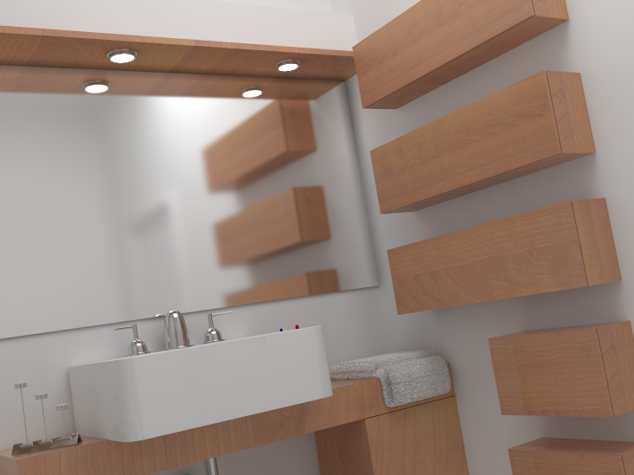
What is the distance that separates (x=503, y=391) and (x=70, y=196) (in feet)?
5.09

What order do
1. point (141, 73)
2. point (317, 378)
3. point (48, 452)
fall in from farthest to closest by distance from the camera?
point (141, 73)
point (317, 378)
point (48, 452)

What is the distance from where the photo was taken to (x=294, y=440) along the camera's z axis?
286 centimetres

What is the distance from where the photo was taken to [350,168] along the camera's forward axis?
3209 millimetres

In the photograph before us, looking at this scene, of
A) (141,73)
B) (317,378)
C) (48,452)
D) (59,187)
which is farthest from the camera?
(141,73)

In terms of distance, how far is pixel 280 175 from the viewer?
3.02 m

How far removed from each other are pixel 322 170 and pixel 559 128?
1.17 metres

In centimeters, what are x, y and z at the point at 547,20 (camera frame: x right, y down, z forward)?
(69, -64, 226)

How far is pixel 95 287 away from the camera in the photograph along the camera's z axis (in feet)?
8.43

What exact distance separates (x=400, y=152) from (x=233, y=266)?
0.74 metres

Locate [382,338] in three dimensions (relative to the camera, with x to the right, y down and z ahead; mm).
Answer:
(271, 416, 3150)

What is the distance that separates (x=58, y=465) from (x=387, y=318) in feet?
4.86

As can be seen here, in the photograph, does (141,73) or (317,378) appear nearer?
(317,378)

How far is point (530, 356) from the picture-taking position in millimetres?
2298

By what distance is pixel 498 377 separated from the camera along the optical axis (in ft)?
7.93

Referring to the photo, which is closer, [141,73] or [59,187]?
[59,187]

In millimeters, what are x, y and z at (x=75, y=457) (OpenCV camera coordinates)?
(-657, 598, 2107)

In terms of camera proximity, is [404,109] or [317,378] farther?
[404,109]

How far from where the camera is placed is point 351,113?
3254 millimetres

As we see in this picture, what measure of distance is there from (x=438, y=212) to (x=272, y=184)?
2.15ft

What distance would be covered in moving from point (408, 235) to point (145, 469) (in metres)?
1.34

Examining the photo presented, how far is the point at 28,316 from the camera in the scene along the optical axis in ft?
8.02

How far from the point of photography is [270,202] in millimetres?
2976
